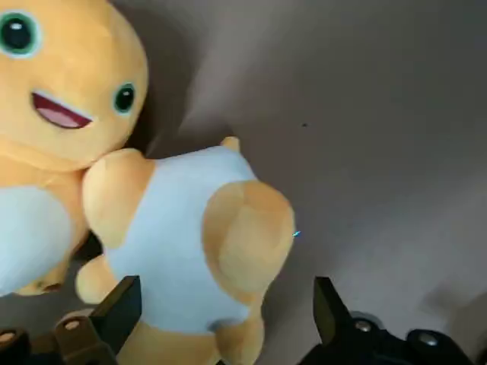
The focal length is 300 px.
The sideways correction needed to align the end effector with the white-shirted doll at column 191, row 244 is 3 cm left.
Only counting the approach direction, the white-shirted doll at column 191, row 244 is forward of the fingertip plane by 3 cm.
